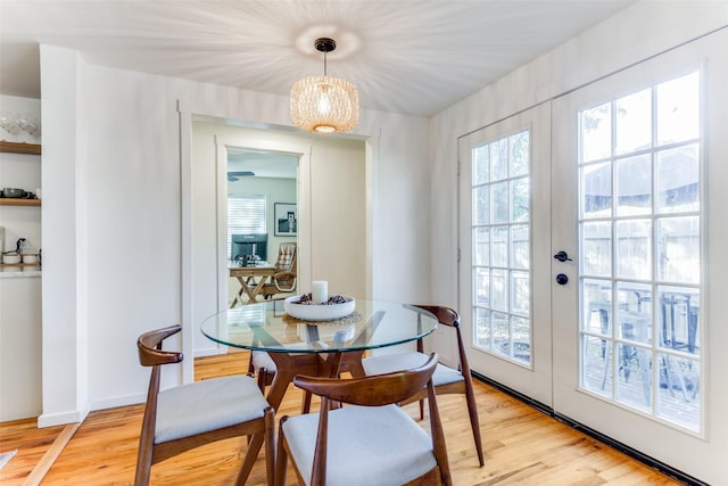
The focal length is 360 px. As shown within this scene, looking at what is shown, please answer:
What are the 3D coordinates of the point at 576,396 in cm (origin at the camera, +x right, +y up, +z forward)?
(122, -88, 207)

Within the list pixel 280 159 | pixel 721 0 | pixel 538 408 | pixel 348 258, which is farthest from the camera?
pixel 280 159

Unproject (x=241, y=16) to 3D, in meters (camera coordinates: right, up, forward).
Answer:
(-0.62, 1.14, 1.82)

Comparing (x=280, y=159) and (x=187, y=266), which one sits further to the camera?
(x=280, y=159)

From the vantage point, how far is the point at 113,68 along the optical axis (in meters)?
2.40

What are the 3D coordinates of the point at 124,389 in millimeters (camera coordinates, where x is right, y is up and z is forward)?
(-1619, -992, 2438)

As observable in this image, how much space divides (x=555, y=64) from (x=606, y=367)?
1774mm

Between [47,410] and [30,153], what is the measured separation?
5.90 feet

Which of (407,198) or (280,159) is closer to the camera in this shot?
(407,198)

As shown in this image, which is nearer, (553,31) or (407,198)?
(553,31)

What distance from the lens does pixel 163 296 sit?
99.3 inches

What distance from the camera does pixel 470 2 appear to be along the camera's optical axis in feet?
5.72

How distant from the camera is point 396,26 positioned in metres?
1.92

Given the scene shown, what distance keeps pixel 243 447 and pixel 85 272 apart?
151 cm

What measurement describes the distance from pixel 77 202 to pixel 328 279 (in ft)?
8.00

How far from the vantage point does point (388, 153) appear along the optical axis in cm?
327

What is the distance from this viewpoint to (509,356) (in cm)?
256

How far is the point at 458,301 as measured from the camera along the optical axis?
3.04 m

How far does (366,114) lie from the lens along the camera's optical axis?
3141mm

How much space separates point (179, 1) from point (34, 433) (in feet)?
8.12

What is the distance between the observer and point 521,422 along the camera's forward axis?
2.14 m

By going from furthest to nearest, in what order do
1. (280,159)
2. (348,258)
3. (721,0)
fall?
(280,159), (348,258), (721,0)

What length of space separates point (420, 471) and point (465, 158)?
95.1 inches
